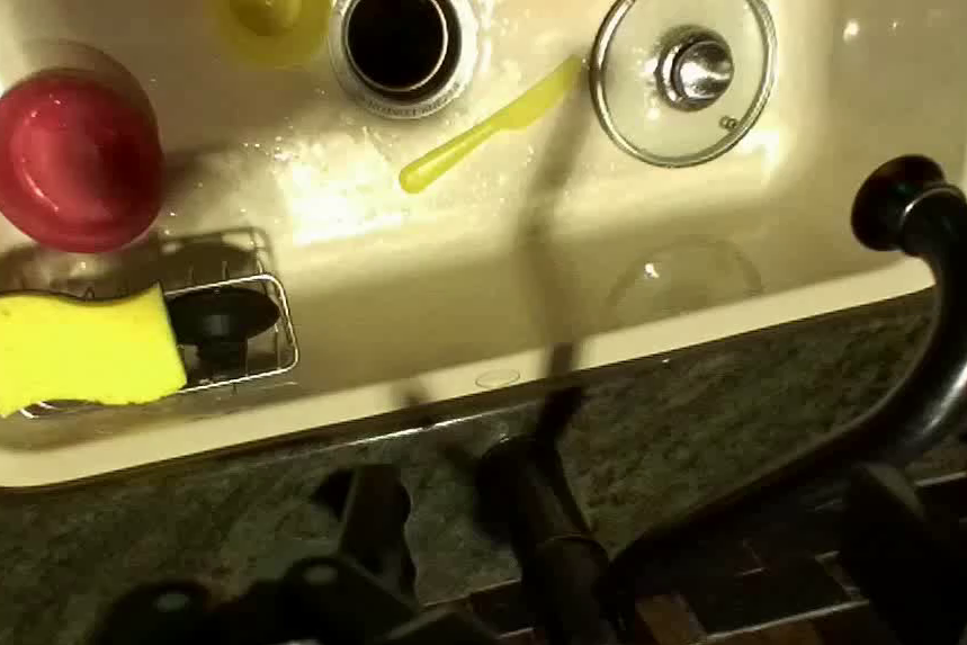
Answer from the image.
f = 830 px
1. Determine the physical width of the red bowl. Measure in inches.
~5.1 inches
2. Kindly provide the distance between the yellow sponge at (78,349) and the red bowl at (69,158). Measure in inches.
~6.3 inches
